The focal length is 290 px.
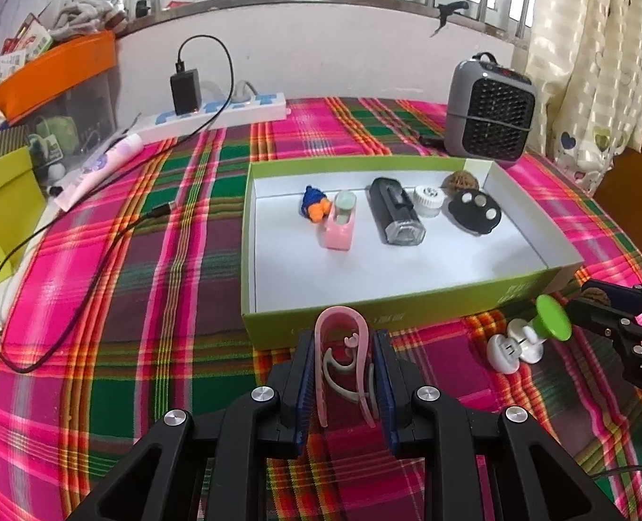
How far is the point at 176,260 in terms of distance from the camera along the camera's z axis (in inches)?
7.89

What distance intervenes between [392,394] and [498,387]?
106 mm

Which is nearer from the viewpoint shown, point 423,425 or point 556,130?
point 423,425

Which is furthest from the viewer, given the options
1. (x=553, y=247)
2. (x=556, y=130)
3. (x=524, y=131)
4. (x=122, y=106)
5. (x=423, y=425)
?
(x=556, y=130)

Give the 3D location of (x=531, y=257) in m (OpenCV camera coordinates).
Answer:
(0.181, -0.003, 0.205)

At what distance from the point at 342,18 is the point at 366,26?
52 millimetres

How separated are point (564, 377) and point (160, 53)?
0.727m

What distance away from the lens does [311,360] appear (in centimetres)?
9.5

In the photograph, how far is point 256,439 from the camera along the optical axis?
0.203 ft

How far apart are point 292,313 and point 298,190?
0.146m

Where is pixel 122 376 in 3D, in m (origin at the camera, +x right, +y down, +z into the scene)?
(-0.122, 0.069, 0.136)

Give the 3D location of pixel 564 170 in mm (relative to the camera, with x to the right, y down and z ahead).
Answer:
(690, -264, 587)

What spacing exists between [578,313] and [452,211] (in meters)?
0.135

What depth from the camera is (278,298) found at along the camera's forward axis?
17.6 cm

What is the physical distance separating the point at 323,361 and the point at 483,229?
0.180m

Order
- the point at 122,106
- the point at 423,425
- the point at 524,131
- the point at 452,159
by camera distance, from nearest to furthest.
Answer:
the point at 423,425 < the point at 452,159 < the point at 524,131 < the point at 122,106

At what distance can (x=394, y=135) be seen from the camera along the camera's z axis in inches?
14.24

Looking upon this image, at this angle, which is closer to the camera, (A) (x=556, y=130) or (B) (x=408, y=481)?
(B) (x=408, y=481)

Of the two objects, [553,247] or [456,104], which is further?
[456,104]

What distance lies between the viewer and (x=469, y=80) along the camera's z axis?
243 mm

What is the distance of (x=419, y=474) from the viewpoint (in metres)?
0.106

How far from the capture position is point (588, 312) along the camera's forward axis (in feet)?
0.395

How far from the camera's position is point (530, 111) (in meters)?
0.249
